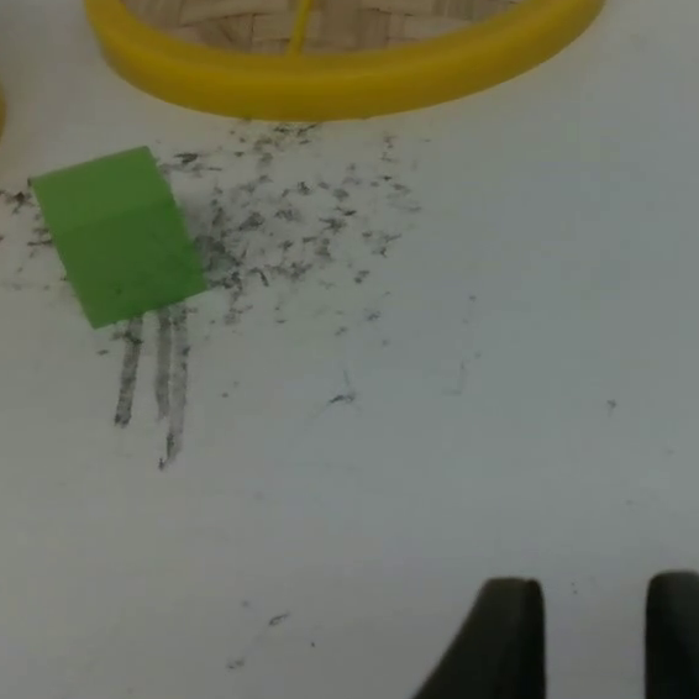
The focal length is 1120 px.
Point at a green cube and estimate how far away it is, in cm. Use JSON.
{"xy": [106, 203], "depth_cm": 29.3}
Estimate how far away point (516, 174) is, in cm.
34.2
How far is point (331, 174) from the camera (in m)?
0.35
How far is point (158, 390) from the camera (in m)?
0.29
